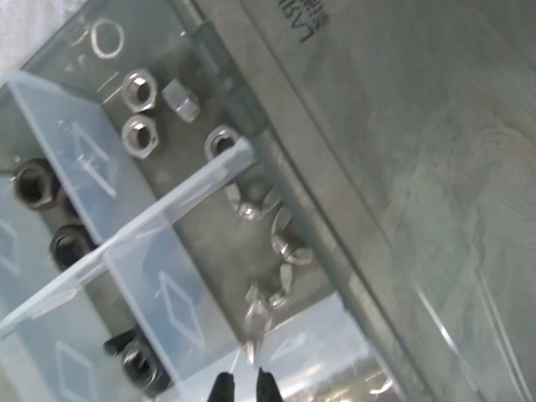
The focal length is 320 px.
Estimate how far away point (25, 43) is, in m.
0.181
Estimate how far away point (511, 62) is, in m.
0.135
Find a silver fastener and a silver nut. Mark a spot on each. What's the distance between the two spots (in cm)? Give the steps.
Silver fastener: pixel (140, 85), depth: about 16.0 cm
Silver nut: pixel (140, 130), depth: about 16.4 cm
Offset in the image plane: about 2.0 cm
Depth offset = 16.4 - 16.0 = 0.4 cm
Straight-line distance = sqrt(offset in the image plane^2 + depth offset^2) = sqrt(2.0^2 + 0.4^2) = 2.0 cm
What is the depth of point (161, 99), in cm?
16.3
